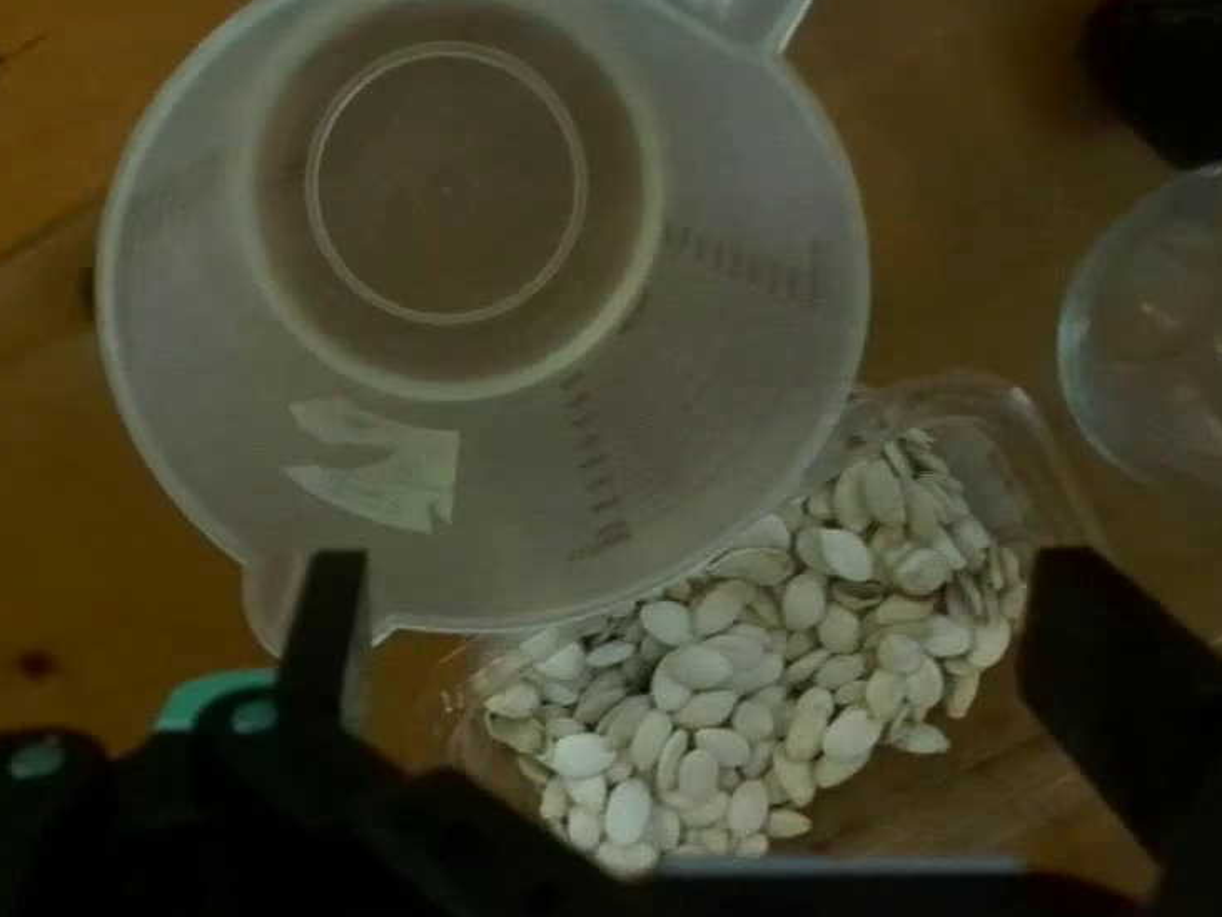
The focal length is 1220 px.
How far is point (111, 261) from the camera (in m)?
0.207
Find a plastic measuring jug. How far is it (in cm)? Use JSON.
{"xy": [484, 258], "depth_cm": 33.3}
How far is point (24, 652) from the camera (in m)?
0.373
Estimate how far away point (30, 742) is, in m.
0.108
